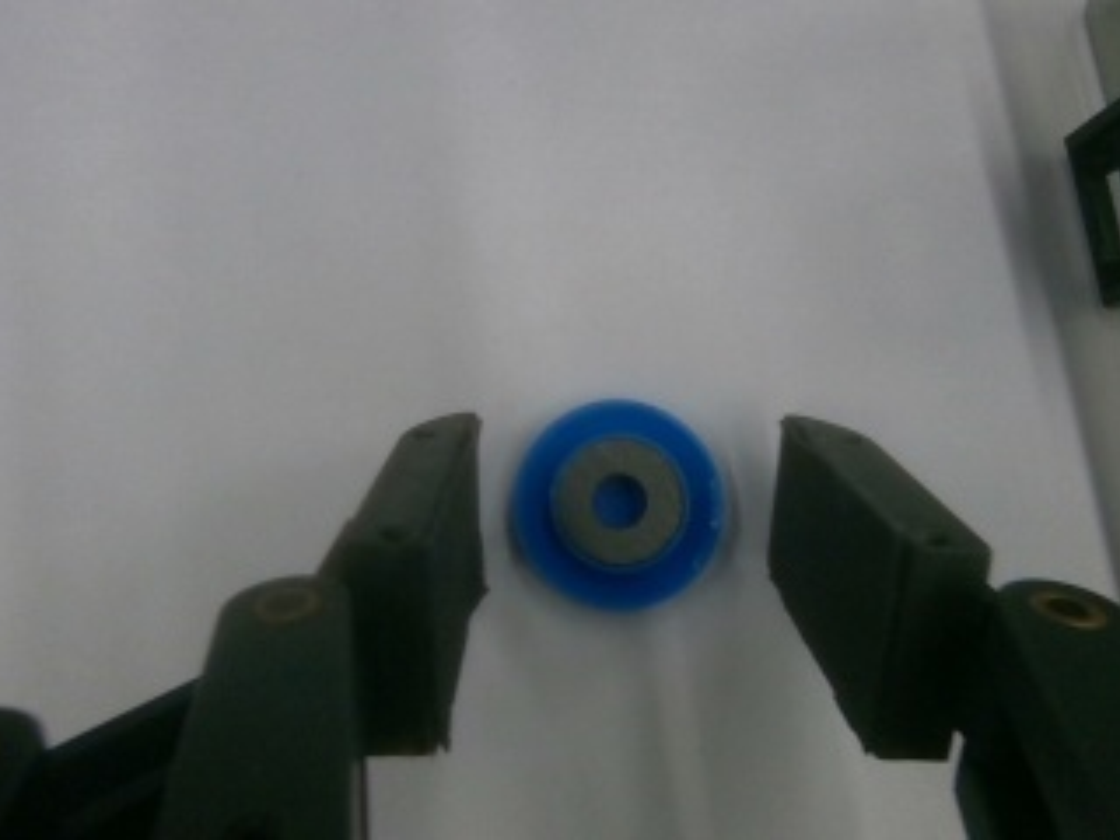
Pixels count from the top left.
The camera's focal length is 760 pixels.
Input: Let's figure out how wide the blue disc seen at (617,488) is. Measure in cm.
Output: 2.9 centimetres
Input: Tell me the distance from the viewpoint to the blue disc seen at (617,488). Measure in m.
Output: 0.110 metres
